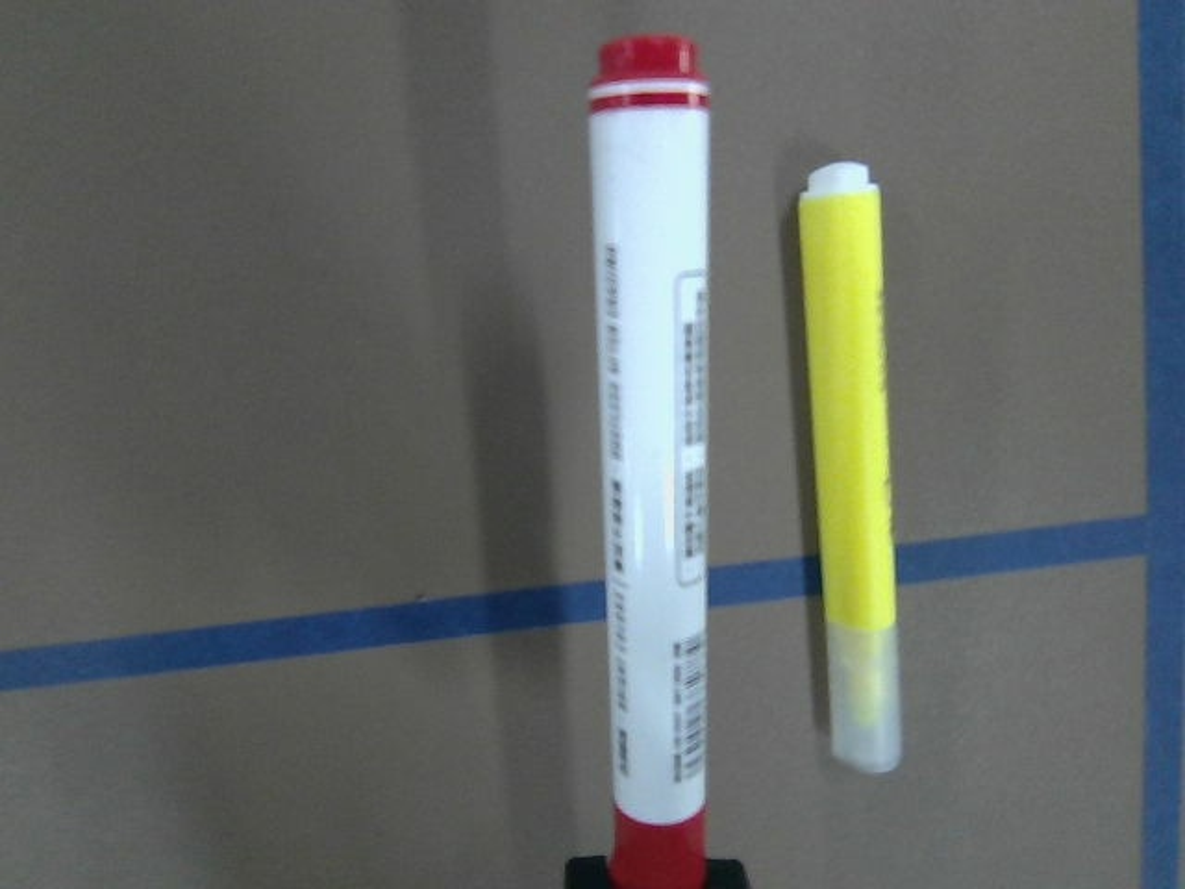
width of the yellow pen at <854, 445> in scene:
1.5 centimeters
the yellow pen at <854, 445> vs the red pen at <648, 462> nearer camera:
the red pen
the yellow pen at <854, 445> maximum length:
13.4 centimeters
